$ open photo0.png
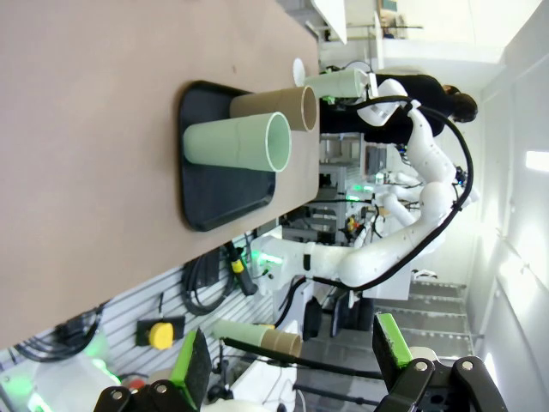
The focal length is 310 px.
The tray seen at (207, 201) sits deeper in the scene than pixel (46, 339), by 7.2 in.
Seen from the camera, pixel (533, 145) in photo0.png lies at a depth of 96.2 in.
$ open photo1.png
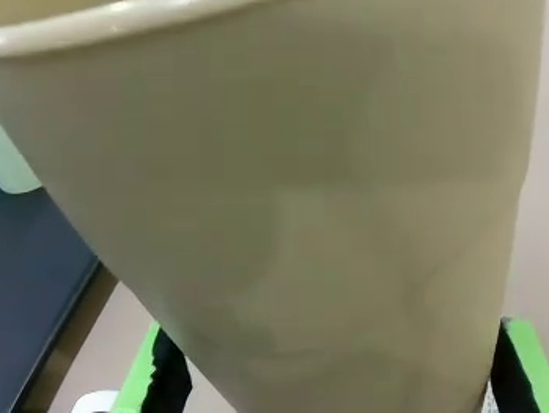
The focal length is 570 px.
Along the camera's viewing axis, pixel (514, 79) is 2.5 in out.
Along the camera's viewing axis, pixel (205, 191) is 2.5 in out.
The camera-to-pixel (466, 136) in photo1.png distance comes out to 2.5 in.
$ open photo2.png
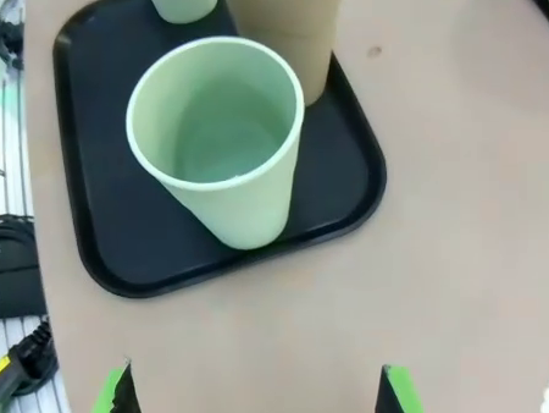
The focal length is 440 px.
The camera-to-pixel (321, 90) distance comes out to 14.8 in.
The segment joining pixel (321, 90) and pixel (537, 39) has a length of 10.7 in.
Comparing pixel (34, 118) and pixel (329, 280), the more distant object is pixel (34, 118).
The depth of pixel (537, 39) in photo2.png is 16.2 in.
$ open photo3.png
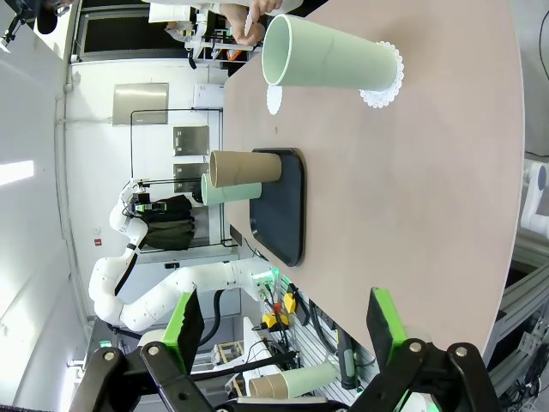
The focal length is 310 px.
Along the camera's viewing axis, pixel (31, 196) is 104.4 in out.
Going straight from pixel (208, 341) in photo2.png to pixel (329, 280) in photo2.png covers 4.2 in.
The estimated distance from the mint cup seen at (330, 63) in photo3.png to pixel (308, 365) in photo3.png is 38.1 in.
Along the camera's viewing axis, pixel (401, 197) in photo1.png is 2.6 in out.
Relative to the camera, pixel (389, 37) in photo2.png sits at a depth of 16.2 in.
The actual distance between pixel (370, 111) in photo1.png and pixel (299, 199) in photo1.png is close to 0.5 in.
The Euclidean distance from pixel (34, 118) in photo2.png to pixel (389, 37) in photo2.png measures 14.5 in.
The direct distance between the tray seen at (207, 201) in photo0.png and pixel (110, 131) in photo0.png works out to 9.4 in.
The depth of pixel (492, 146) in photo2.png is 14.6 in.
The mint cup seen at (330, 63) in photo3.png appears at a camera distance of 12.2 in.
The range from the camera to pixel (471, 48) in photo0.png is 117.2 in.
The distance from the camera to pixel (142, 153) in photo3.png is 161.9 in.
